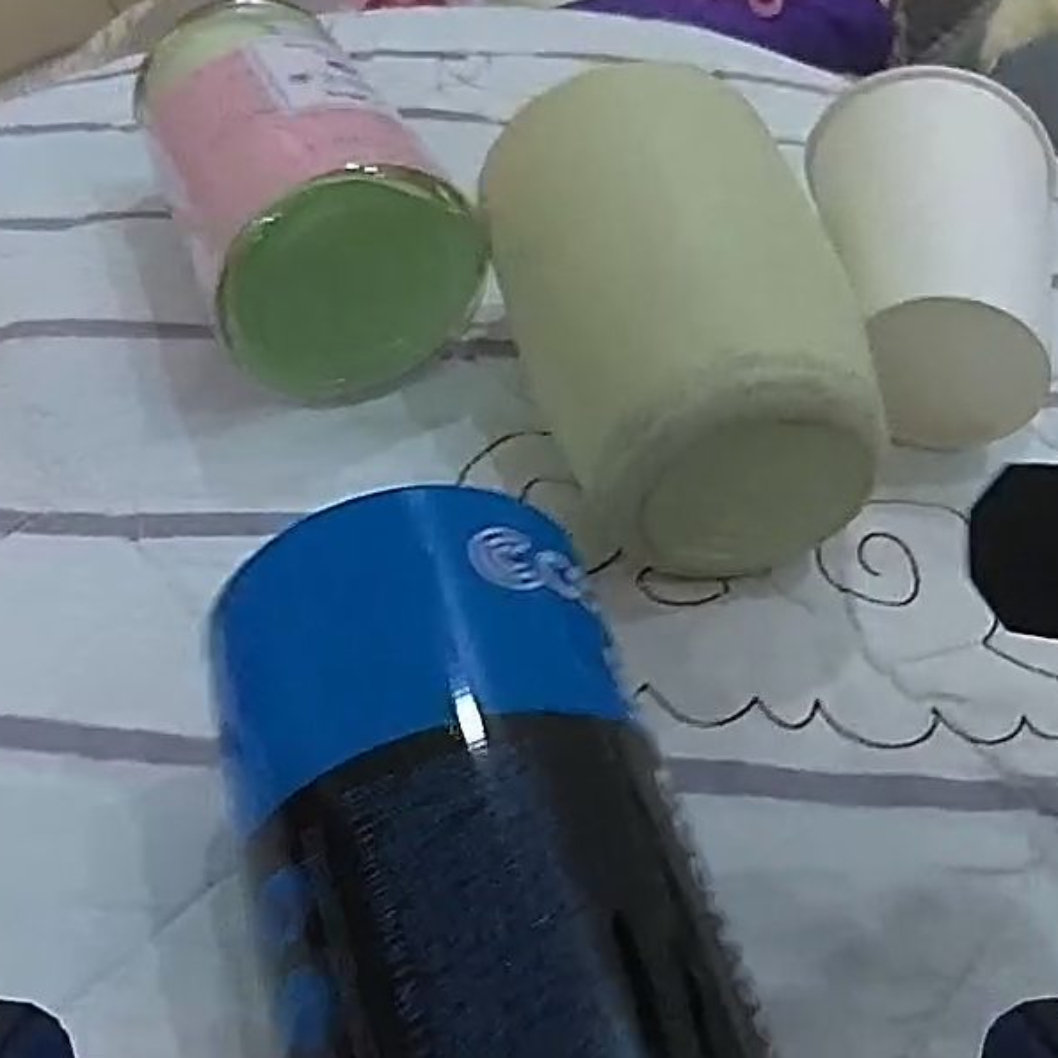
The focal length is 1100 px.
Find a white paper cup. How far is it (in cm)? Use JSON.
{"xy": [946, 256], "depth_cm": 22.0}
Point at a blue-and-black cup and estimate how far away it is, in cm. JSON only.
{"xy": [493, 879], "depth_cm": 12.4}
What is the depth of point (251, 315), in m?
0.230
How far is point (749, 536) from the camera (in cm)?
21.6
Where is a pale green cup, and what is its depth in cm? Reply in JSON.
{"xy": [689, 328], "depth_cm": 19.0}
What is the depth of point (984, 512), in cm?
11.5
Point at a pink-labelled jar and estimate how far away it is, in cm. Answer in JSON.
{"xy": [315, 239], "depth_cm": 22.1}
